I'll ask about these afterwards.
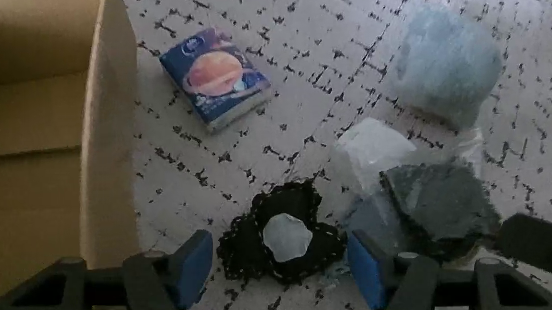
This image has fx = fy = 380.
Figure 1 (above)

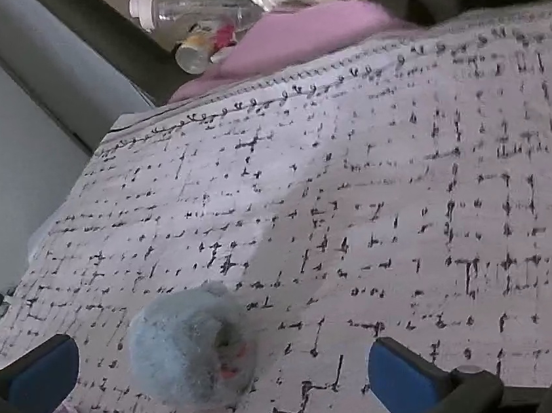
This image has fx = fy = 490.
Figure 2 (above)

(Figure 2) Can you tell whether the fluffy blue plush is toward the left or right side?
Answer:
Left
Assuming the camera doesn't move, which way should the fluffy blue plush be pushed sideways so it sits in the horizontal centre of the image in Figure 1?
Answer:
Left
